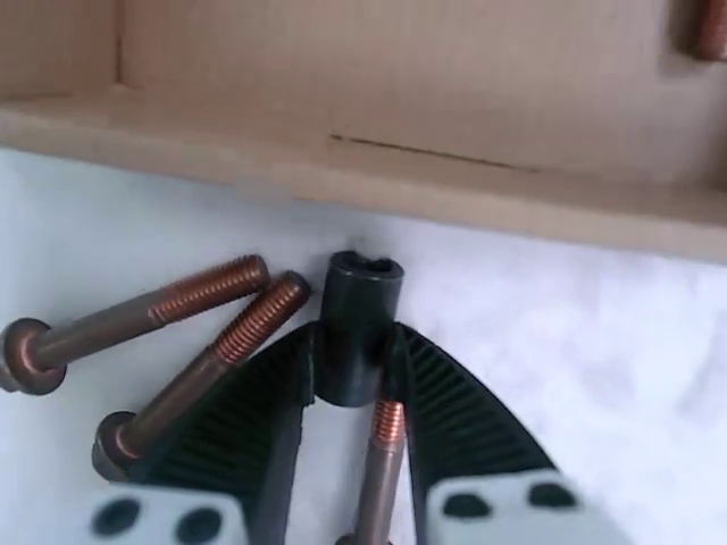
What's the z-distance of the black sleeve at pixel (358, 324) from the camera?
1: 0.01 m 2: 0.05 m 3: 0.12 m 4: 0.02 m
3
For this image, determine the depth of the copper bolt at pixel (383, 460).
1: 0.28 m 2: 0.13 m 3: 0.59 m
2
What's the 3D distance pixel (576, 69) to the copper bolt at pixel (383, 460)?
1: 0.18 m 2: 0.10 m
2
i need the depth for pixel (576, 69)
1: 0.22 m 2: 0.11 m
2
